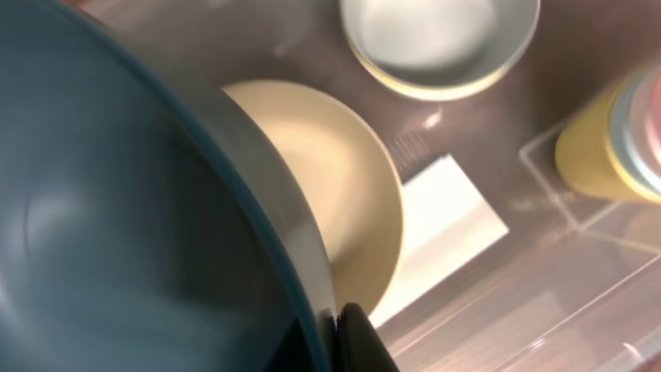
Q: How far does point (453, 8) lie from the point of view of this shot? In m, please. No need to be exact.
A: 0.30 metres.
Q: distance camera point (511, 233)
In m, please. No need to be exact.
A: 0.31 metres.
Q: Out of point (127, 273) and point (503, 187), which one is the farther away?
A: Point (503, 187).
Q: Please report the distance between the lens and point (344, 313). In m, please. No need to be exact.
A: 0.09 metres.
Q: Can you estimate how far point (503, 187) is from point (127, 273)? In m, please. No need to be exact.
A: 0.27 metres.
Q: Tell me the distance between the camera and point (453, 108). In m, please. No need to be exact.
A: 0.32 metres.
